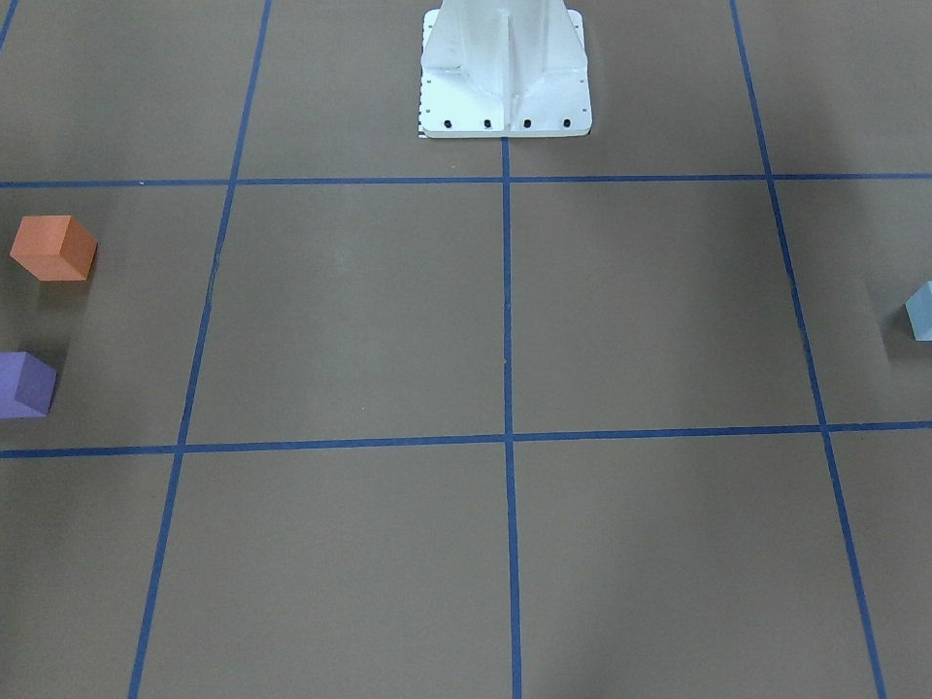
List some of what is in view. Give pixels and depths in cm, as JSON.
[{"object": "orange foam block", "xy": [49, 248], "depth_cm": 84.2}]
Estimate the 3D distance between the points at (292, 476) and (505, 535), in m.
0.264
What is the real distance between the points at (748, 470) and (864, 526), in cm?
15.0
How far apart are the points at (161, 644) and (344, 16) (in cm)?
96.4
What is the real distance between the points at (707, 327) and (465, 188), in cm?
40.3
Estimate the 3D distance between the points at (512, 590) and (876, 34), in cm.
109.6
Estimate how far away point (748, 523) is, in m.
0.806
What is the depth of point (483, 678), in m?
0.721
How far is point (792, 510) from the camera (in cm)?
81.2
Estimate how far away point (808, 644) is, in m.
0.748
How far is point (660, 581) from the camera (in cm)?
77.2
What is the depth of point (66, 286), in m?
0.887
